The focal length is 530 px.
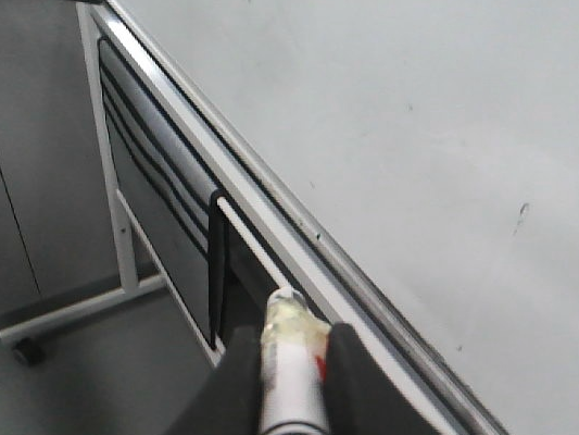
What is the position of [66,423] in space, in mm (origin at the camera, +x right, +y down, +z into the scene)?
(-467, 432, 1127)

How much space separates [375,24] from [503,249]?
0.134m

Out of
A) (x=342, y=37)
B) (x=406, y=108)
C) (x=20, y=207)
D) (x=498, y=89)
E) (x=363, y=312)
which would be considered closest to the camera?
(x=498, y=89)

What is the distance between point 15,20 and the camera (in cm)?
79.3

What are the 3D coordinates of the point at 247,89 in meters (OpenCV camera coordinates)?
(-0.034, -0.104, 0.434)

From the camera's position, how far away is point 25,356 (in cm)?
120.4

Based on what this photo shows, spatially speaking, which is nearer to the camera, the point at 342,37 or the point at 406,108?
the point at 406,108

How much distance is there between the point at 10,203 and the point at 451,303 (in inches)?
36.32

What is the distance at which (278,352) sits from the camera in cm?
10.4

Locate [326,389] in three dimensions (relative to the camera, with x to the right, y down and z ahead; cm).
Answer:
(0.7, 3.2, 10.0)

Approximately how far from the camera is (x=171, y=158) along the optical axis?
0.657 metres

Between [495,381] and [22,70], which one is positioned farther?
[22,70]

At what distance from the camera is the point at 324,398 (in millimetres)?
97

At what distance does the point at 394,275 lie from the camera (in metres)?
0.333

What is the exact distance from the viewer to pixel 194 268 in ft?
2.313

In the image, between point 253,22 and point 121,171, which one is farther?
point 121,171

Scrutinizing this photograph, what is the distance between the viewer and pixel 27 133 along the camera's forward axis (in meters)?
0.913

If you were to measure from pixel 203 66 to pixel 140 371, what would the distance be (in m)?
0.926

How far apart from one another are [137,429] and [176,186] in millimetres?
698

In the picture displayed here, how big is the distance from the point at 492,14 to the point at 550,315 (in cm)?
13.4

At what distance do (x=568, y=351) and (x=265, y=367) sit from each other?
0.192 m

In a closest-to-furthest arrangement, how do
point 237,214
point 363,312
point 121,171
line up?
point 363,312
point 237,214
point 121,171

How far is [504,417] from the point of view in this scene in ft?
0.939
